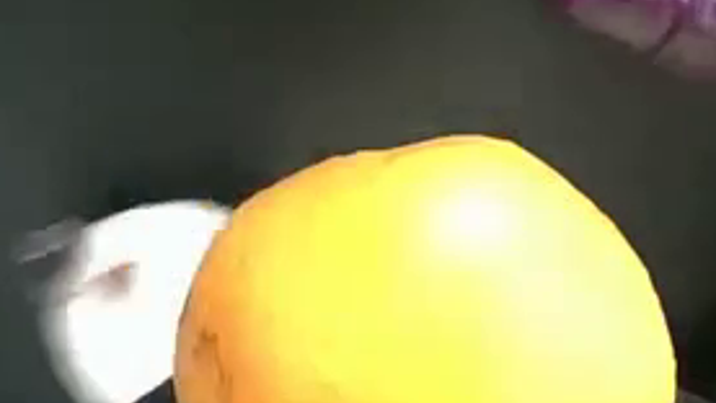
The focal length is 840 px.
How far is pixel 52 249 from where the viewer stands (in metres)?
0.18

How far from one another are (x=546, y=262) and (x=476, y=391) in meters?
0.01

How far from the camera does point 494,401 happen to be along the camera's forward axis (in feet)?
0.24

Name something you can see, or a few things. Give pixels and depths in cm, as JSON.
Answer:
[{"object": "orange fruit", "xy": [425, 399], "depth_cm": 7.1}]

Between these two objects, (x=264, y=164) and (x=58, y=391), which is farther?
(x=58, y=391)

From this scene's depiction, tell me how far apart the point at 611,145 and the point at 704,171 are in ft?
0.08

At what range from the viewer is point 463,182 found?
3.16 inches

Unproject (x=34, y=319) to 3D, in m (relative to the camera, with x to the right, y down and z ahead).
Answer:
(-0.075, 0.027, 0.194)

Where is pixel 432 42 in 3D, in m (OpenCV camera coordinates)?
(0.014, -0.029, 0.162)

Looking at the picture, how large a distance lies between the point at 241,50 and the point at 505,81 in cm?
5.1

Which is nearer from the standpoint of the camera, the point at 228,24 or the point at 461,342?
the point at 461,342

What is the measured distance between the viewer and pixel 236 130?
17.0 centimetres

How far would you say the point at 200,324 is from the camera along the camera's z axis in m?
0.08

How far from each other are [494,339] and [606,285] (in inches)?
0.56

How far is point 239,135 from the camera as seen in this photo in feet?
0.56

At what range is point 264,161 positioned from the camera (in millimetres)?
175

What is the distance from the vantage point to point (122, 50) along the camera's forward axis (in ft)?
0.52

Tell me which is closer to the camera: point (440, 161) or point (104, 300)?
point (440, 161)
